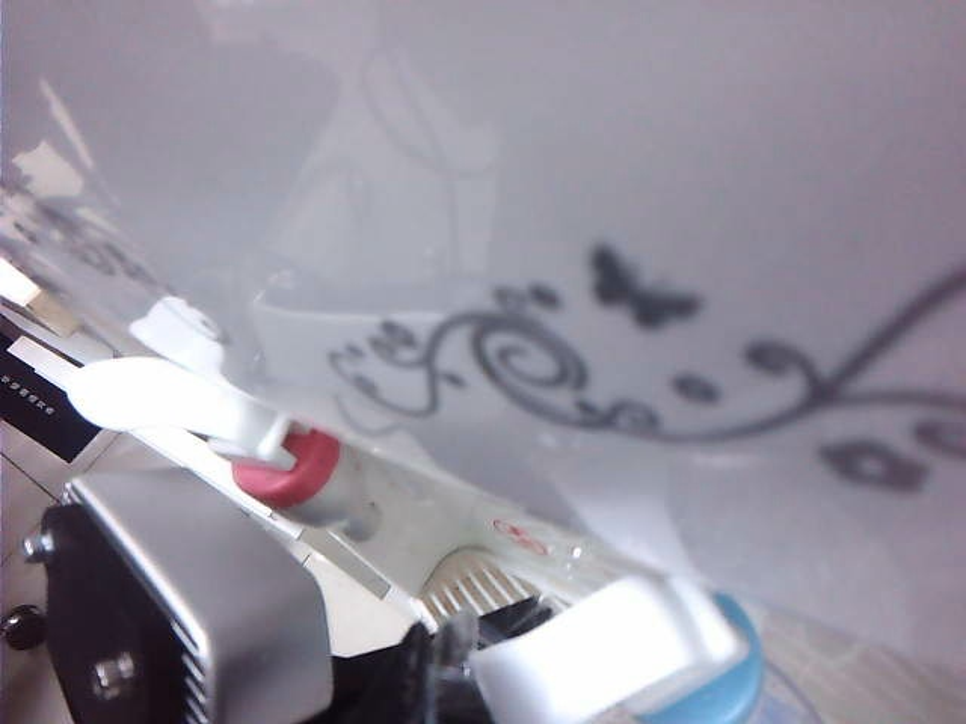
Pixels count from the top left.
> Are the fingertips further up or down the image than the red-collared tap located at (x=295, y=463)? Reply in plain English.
The fingertips are further down in the image.
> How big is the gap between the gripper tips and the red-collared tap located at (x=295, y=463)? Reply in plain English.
Distance from the fingertips to the red-collared tap located at (x=295, y=463): 7.9 cm.
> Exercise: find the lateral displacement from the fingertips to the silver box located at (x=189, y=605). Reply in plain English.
Compared with the fingertips, the silver box located at (x=189, y=605) sits off to the side by 3.5 cm left.
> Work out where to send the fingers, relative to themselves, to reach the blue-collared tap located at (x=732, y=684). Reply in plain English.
Measured from the fingertips in the gripper frame, the blue-collared tap located at (x=732, y=684) lies 4.5 cm right, 1.4 cm down and 0.2 cm forward.
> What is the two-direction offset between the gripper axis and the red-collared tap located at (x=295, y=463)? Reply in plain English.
The sideways and vertical offset from the gripper's axis to the red-collared tap located at (x=295, y=463) is 3.9 cm left and 2.5 cm down.
